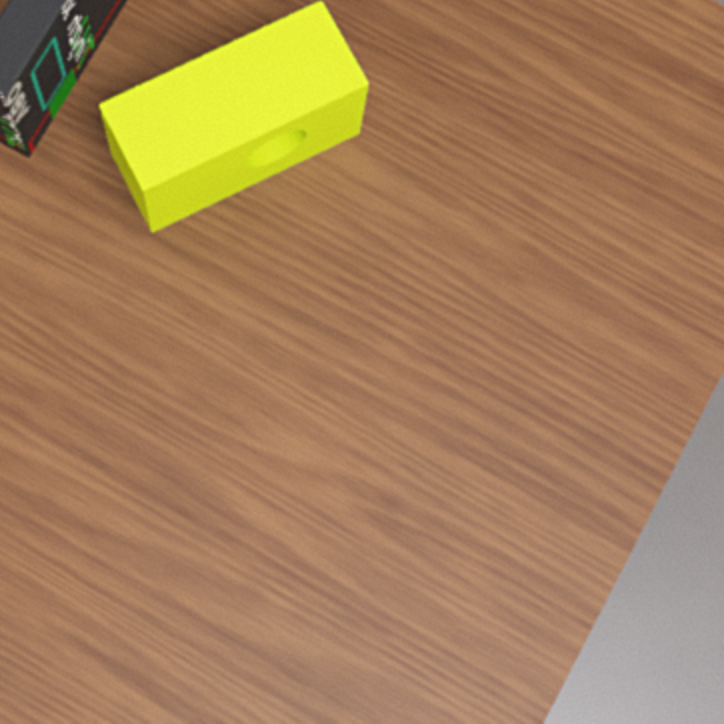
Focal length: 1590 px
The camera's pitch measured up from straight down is 13°.
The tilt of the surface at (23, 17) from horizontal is 0°.
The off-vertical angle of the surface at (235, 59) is 90°.
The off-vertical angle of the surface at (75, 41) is 0°.
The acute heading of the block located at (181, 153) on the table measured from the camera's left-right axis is 28°.
